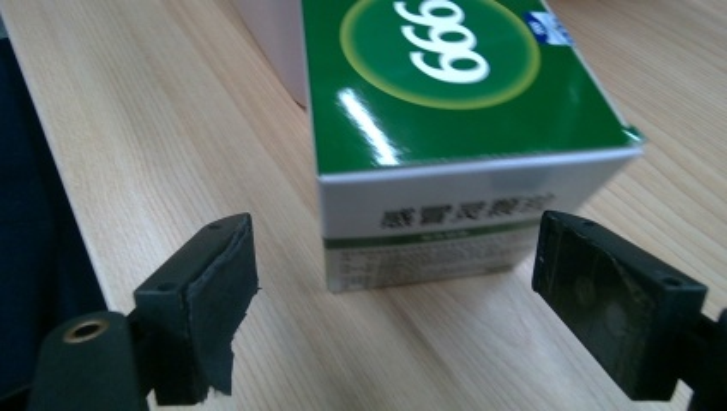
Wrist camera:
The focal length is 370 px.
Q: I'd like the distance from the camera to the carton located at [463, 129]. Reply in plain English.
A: Looking through the camera, the carton located at [463, 129] is about 9.2 cm away.
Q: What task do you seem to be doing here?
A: Reaching to grasp a box
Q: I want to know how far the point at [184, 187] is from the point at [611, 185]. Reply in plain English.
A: The distance from the point at [184, 187] to the point at [611, 185] is 19.3 cm.
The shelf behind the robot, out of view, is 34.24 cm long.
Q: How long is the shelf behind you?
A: 34.24 cm
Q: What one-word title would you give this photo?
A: Reaching
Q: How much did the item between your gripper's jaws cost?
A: Can't tell from the photo
